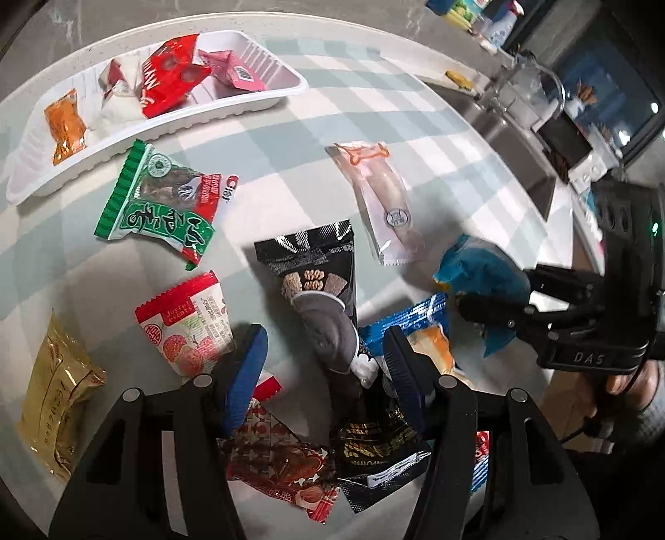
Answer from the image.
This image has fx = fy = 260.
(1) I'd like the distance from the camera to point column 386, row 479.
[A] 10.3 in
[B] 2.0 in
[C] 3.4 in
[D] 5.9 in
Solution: C
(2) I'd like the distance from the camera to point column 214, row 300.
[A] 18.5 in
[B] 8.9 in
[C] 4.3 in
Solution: C
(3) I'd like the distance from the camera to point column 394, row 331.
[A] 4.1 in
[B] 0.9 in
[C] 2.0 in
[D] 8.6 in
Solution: A
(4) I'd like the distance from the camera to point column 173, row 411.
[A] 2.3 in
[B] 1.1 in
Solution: A
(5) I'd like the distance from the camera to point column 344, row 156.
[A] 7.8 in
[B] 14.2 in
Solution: A
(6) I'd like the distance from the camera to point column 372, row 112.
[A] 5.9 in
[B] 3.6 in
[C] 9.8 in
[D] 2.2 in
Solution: C
